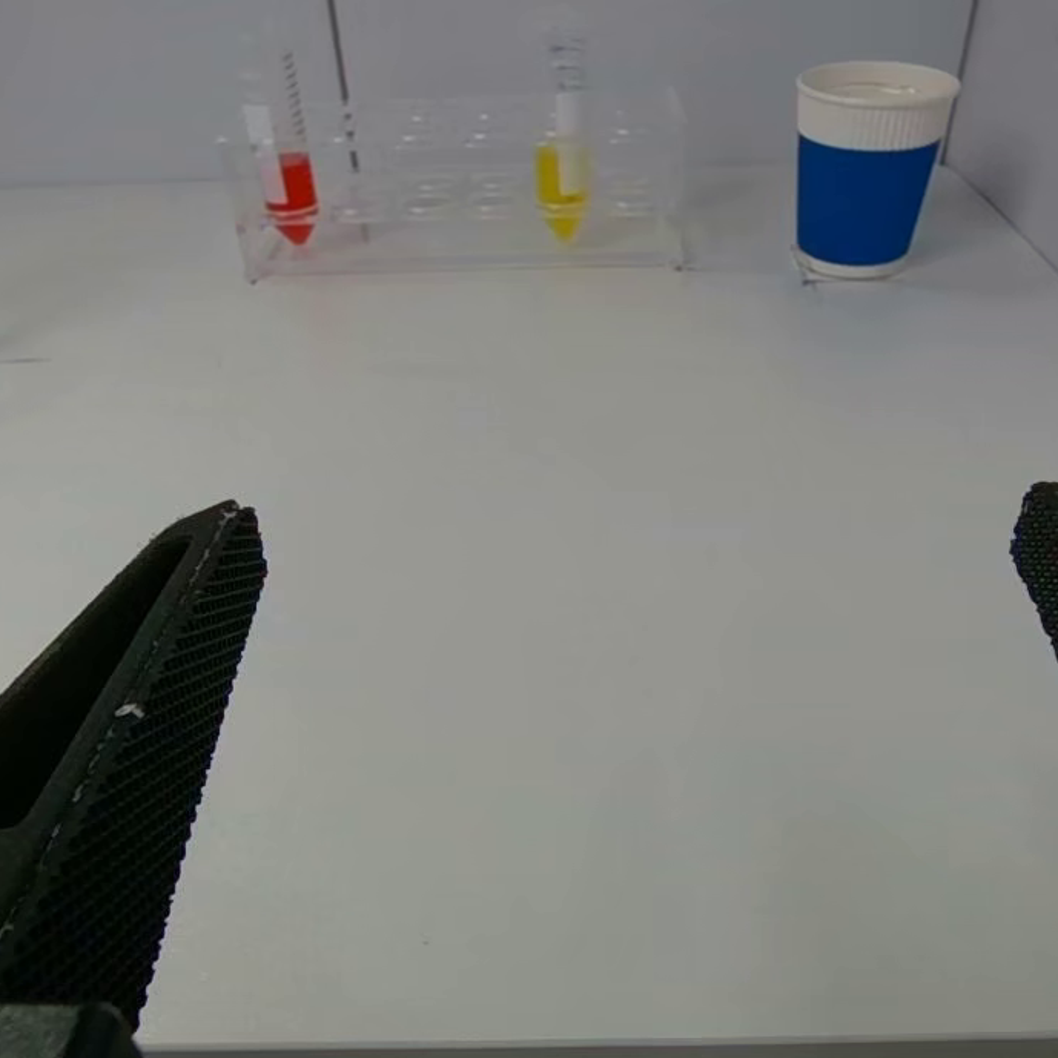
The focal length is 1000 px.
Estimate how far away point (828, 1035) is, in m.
0.21
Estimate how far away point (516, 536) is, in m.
0.35
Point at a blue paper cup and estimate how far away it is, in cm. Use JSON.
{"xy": [871, 102], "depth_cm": 45.7}
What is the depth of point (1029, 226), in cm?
55.2
